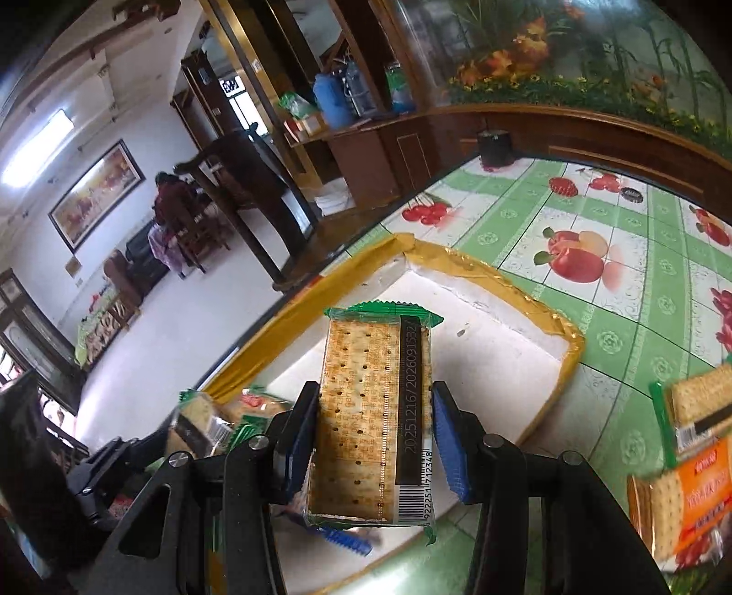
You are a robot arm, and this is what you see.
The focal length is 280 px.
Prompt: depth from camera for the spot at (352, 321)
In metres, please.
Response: The camera is 0.132 m from the spot at (352, 321).

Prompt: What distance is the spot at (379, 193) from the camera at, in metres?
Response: The depth is 1.444 m.

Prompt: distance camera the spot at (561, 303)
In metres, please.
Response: Depth: 0.191 m.

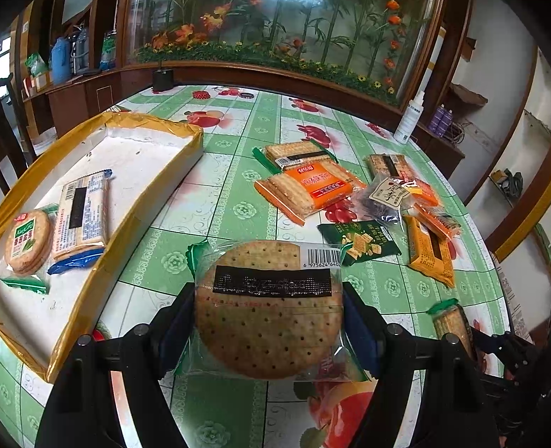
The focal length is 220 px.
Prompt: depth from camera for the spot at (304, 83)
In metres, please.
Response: The camera is 1.019 m from the spot at (304, 83).

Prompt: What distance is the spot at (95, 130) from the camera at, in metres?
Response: The depth is 0.212 m.

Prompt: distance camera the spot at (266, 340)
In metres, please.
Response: Depth: 0.087 m.

